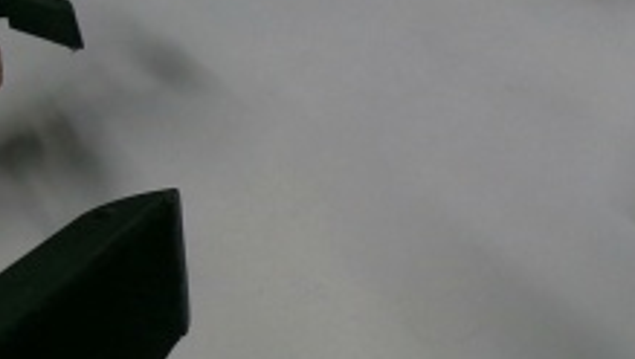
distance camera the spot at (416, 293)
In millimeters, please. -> I'd estimate 239 mm.
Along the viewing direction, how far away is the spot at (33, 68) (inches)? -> Estimated at 18.2 in.
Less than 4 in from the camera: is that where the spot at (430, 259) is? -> no
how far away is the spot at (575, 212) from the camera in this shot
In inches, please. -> Roughly 8.9 in from the viewpoint.
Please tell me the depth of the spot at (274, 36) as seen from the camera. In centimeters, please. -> The depth is 37.0 cm.
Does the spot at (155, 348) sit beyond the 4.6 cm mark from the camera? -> yes
